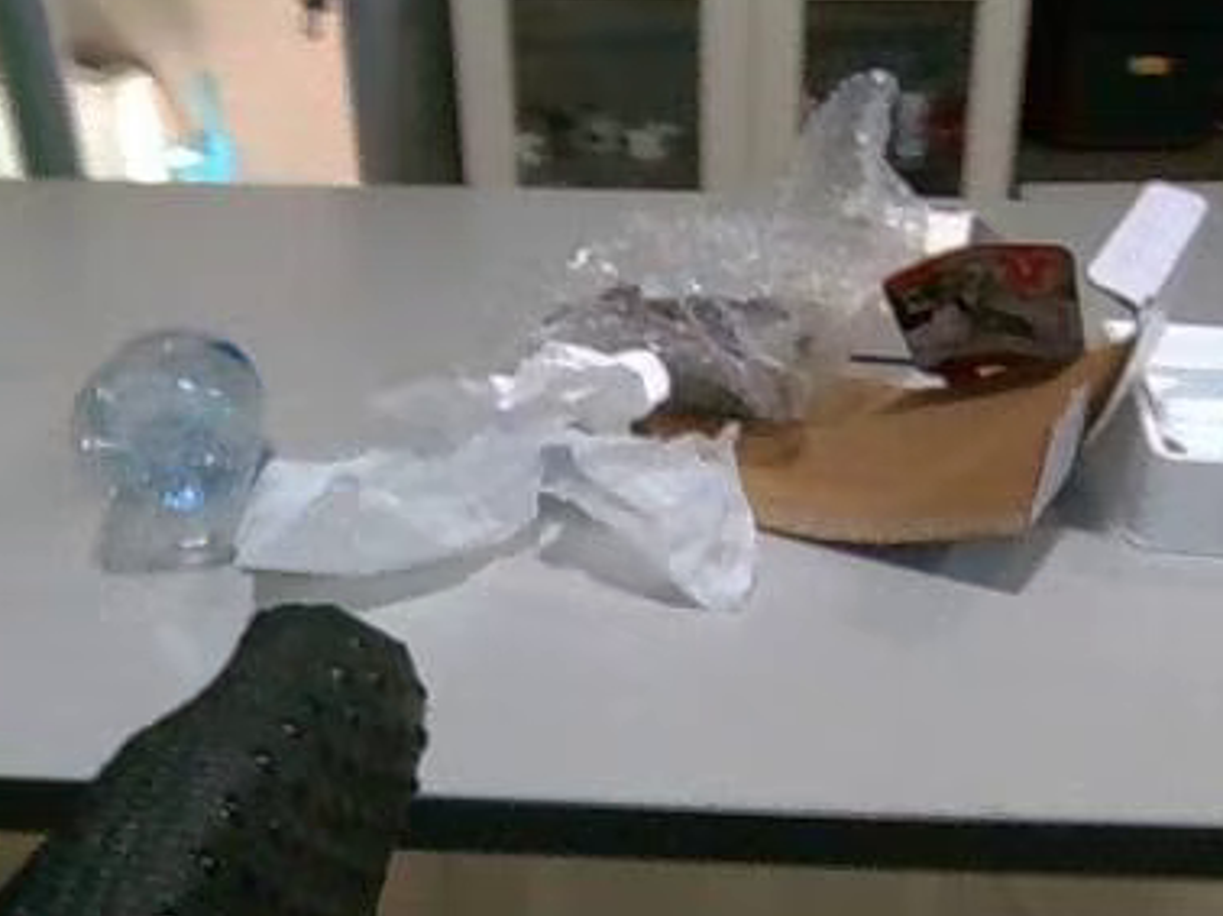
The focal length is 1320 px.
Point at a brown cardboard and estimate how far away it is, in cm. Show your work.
Pixel: (891, 464)
Edges: (746, 480), (1080, 438)
Size in pixels = sqrt((1080 - 746)^2 + (480 - 438)^2) = 337 px
Physical size ≈ 9.8 cm
Distance from the camera = focal length * physical size / size in pixels = 1320 * 9.8 / 337 = 38.4 cm
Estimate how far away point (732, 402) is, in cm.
41.6
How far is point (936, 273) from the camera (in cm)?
42.1
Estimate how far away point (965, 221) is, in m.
0.519
